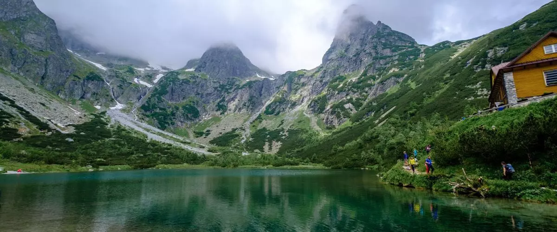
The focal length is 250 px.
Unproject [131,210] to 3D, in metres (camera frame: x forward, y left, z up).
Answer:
(25.73, 15.36, -9.93)

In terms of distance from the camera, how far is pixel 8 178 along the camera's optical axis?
6100 centimetres

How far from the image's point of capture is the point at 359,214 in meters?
22.3

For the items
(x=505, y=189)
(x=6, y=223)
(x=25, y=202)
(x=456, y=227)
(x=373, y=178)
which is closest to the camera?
(x=456, y=227)

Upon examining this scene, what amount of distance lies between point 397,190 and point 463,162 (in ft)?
30.3

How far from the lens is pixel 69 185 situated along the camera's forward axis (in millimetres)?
47781

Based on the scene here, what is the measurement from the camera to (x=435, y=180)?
31875mm

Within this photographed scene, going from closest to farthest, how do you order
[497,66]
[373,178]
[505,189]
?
[505,189]
[497,66]
[373,178]

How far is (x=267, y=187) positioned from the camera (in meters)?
47.4

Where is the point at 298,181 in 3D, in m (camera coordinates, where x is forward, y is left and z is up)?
(60.38, -4.95, -16.00)

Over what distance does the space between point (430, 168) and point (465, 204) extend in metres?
11.3

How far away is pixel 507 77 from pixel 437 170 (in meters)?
17.3

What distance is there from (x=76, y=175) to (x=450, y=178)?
3905 inches

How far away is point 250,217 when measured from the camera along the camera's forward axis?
2305cm

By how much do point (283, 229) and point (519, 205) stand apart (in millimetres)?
19540

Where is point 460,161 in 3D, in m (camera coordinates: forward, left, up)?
(30.22, -22.37, -5.61)

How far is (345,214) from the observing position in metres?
22.8

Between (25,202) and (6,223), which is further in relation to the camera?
(25,202)

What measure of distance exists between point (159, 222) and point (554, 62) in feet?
165

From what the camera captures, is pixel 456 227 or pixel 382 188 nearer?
pixel 456 227

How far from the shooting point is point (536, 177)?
22.2m

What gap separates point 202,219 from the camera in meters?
22.0

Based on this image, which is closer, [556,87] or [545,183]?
[545,183]
